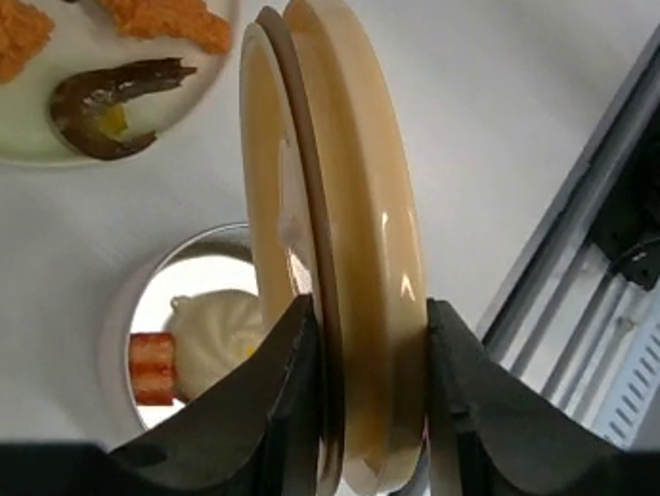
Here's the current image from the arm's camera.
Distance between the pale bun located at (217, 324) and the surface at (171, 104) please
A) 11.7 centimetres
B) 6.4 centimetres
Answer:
A
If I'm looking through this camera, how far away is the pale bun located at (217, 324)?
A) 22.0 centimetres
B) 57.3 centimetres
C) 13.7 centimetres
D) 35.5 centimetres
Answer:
D
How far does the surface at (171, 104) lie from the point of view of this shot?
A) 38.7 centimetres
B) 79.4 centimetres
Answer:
A
